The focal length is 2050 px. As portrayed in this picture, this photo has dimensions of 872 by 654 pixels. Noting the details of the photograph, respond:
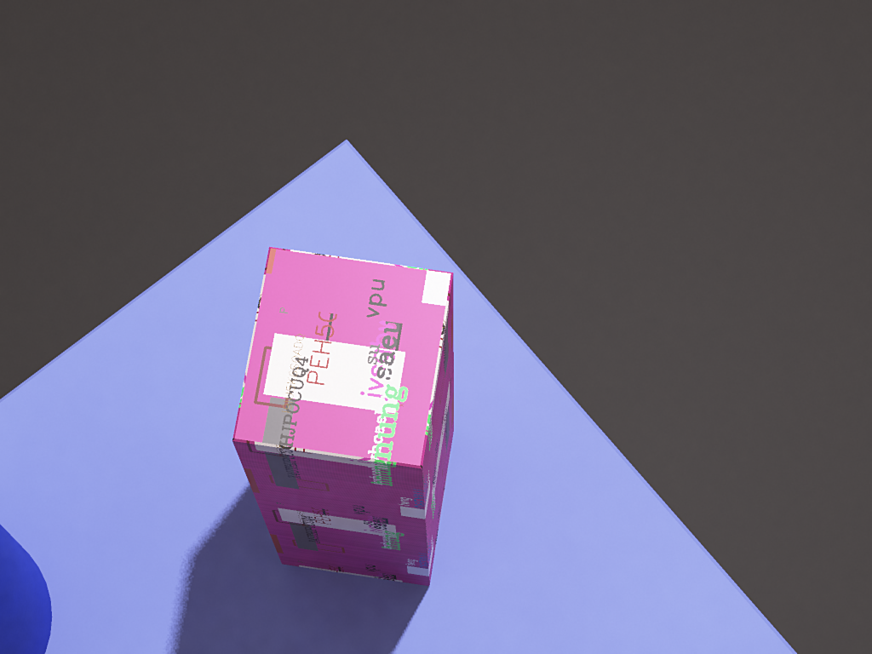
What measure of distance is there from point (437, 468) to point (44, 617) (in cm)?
20.1

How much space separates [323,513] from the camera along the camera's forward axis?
2.672 ft

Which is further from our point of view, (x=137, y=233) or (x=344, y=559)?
(x=137, y=233)

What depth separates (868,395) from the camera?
1.697m

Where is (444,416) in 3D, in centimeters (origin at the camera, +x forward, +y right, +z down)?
(83.9, 0.4, 3.7)

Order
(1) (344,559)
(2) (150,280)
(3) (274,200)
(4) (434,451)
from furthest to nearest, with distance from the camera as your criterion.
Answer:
(2) (150,280) → (3) (274,200) → (1) (344,559) → (4) (434,451)

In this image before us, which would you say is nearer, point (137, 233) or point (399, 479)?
point (399, 479)

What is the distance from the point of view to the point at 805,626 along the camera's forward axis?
1.638 m

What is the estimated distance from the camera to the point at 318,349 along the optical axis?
0.734 meters

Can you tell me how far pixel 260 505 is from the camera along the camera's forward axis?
81.9cm

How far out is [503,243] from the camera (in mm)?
1742

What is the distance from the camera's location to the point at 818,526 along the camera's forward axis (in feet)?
5.457

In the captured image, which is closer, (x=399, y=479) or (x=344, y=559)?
(x=399, y=479)

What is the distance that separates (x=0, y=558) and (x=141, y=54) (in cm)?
103.5

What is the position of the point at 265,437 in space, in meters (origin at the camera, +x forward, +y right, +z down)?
(0.724, -0.060, 0.039)

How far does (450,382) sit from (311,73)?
98.9 centimetres

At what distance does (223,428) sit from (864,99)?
0.984 m

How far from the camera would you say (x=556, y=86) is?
1.786m

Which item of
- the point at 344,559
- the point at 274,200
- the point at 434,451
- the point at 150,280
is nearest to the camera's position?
the point at 434,451

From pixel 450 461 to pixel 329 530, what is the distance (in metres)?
0.116

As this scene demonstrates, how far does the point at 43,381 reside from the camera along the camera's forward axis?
3.148 ft

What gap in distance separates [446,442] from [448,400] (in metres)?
0.045

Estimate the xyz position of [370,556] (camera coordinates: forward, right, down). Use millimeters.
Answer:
(883, -28, 99)
